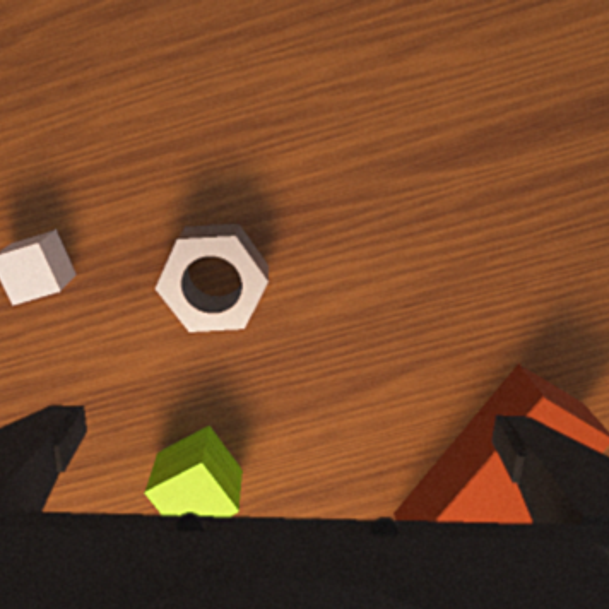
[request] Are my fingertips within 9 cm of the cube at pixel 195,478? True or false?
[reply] false
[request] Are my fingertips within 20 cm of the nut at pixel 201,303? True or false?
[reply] true
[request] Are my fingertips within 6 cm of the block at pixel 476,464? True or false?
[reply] false
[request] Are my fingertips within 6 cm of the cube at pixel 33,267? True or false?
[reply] false
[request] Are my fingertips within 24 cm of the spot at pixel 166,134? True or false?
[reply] true
